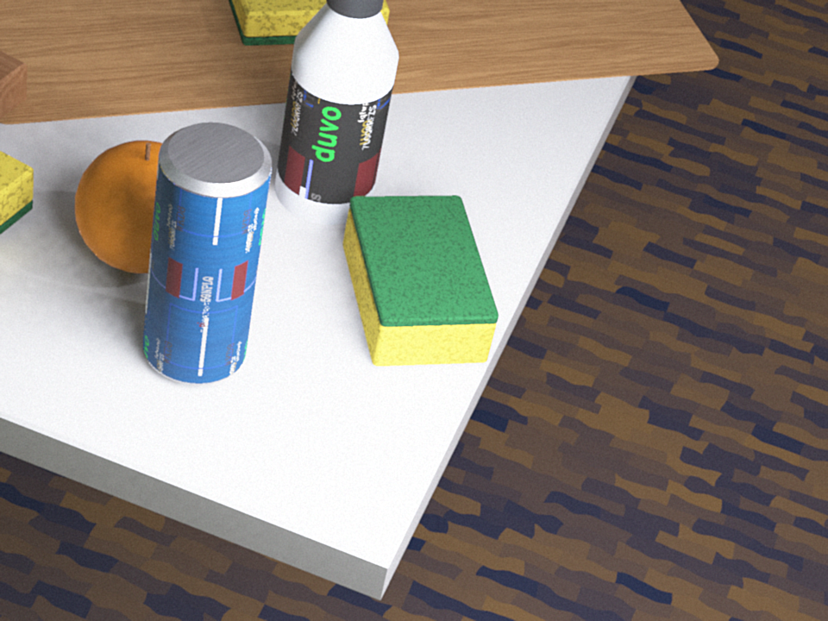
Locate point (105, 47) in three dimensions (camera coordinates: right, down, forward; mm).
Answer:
(-186, -159, 1170)

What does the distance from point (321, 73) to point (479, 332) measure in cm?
15.9

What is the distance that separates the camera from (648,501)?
1882mm

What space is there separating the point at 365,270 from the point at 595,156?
23.7 centimetres

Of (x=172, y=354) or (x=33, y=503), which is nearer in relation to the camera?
(x=172, y=354)

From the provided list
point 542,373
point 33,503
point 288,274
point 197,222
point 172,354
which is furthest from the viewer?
point 542,373

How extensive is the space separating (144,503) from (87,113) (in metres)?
0.27

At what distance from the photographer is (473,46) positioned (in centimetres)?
122.9

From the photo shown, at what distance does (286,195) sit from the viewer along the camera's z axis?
1.08 metres

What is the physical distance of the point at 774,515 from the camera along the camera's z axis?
6.217ft

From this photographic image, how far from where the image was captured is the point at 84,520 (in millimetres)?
1759

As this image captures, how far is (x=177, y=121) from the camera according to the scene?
113.2cm

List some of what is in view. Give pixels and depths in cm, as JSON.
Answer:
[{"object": "can", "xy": [204, 251], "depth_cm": 91.5}]

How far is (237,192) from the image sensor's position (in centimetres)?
89.4

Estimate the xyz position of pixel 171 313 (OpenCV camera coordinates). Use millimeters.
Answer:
(-119, 1, 948)

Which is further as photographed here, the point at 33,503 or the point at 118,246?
the point at 33,503

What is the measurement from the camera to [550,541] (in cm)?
182.7

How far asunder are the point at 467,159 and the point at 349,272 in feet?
0.43
